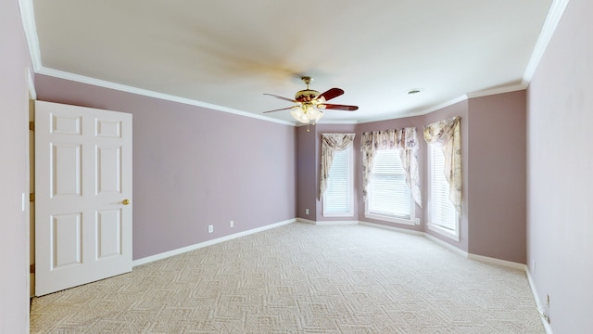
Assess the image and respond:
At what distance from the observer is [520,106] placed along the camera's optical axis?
10.7 ft

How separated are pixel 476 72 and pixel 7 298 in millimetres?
4466

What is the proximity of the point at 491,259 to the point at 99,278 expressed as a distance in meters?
5.33

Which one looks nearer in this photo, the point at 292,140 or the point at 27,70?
the point at 27,70

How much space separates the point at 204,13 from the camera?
5.86 feet

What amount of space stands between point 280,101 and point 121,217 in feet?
9.48

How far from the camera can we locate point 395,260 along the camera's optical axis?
3650mm

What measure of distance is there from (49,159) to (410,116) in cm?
571

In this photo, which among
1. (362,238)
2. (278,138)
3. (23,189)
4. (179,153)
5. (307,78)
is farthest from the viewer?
(278,138)

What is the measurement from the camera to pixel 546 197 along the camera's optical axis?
220cm

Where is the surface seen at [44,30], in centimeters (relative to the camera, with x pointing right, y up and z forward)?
(-213, 116, 201)

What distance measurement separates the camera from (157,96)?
367 cm

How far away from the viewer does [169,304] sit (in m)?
2.47

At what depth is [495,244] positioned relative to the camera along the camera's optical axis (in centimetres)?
346

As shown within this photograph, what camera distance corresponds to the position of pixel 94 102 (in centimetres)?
311

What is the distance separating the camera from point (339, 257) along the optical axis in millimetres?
3766

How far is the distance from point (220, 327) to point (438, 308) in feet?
7.00

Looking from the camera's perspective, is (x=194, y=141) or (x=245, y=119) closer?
(x=194, y=141)

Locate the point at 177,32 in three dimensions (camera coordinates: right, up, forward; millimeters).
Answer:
(-1023, 1159, 2039)

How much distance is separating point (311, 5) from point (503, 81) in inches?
119

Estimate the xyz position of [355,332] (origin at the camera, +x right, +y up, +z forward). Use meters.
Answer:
(0.51, -1.43, 2.06)

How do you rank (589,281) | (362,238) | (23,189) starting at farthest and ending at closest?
(362,238) > (23,189) > (589,281)
